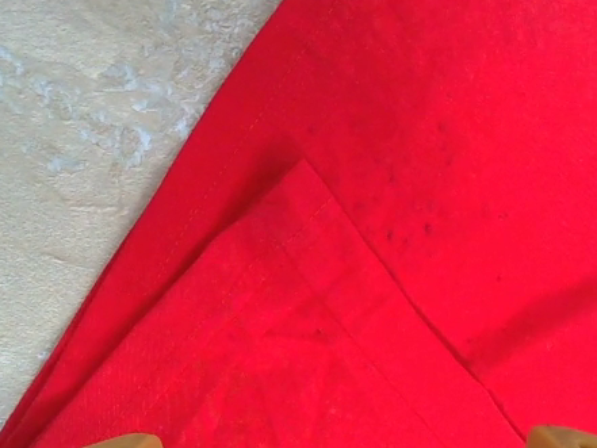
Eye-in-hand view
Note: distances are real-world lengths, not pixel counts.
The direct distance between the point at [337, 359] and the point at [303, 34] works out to 108 mm.
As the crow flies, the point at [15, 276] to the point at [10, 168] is 29 mm.
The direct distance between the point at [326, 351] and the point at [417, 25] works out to 119 mm.
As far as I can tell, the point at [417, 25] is 189 mm from the camera.
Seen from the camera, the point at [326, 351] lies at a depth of 176 mm.
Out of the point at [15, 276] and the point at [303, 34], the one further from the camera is the point at [303, 34].
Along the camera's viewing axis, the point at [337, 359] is 177 mm out.
